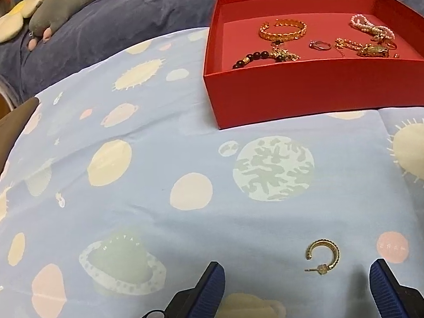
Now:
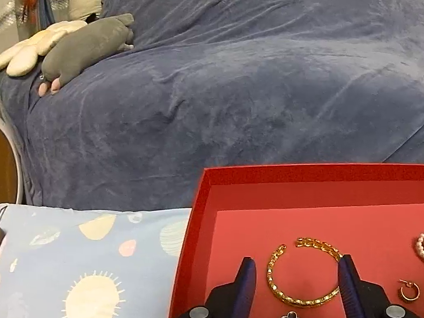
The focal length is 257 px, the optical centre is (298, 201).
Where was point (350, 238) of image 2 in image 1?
[308, 21]
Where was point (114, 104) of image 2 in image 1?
[111, 27]
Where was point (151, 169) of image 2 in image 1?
hidden
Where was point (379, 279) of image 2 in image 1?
[328, 32]
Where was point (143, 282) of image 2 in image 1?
[180, 51]
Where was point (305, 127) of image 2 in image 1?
hidden
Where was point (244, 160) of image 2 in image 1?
hidden
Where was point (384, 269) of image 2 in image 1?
[331, 29]
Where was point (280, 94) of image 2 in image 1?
out of view
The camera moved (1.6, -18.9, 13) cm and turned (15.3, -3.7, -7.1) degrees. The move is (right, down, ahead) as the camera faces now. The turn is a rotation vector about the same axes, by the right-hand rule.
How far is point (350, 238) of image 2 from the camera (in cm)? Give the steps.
Match in image 1: (308, 21)
Lens distortion: too large to triangulate
Depth ≈ 21.0 cm
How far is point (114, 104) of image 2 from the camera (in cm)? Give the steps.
Match in image 1: (111, 27)
Lens distortion: too large to triangulate
Depth ≈ 51.9 cm
